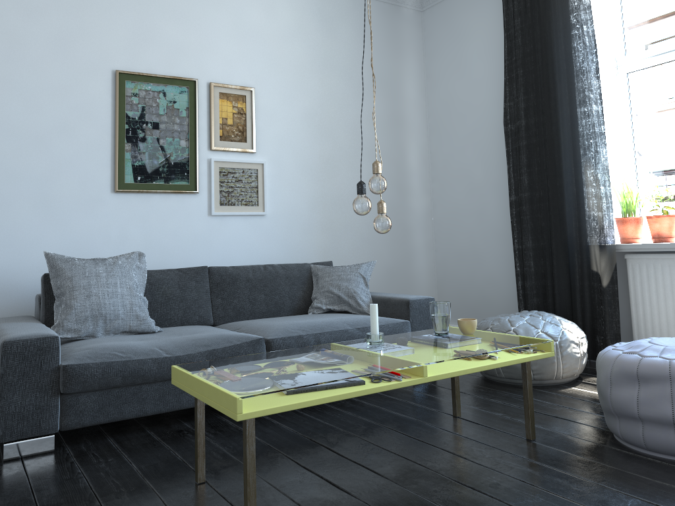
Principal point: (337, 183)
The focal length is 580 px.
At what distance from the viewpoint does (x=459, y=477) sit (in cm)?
203

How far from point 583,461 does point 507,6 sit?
130 inches

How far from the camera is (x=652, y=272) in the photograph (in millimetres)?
3589

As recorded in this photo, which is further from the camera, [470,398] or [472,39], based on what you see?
[472,39]

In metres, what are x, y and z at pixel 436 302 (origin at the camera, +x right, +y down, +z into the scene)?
(0.46, 0.55, 2.70)

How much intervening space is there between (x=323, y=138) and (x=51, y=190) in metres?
2.03

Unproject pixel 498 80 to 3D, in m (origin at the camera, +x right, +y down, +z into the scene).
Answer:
(1.29, -0.83, 4.65)

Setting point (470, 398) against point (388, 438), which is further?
point (470, 398)

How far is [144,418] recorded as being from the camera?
2.88 metres

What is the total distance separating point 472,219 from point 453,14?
1.81 m

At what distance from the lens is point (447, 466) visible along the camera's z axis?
213 centimetres

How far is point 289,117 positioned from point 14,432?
283 centimetres

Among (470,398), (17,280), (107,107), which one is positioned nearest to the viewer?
(470,398)

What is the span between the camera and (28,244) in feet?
11.4

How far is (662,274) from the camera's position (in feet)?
11.6

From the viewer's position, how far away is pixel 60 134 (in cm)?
363

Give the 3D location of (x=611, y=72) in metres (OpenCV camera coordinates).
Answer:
(2.02, -0.83, 4.29)

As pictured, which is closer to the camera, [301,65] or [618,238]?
[618,238]

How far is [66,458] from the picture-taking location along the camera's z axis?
7.68 ft

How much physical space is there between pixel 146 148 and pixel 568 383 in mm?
3002

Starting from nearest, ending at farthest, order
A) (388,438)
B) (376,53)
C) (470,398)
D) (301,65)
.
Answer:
(388,438)
(470,398)
(301,65)
(376,53)

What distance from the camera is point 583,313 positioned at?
149 inches

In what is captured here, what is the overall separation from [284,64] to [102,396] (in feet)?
9.28
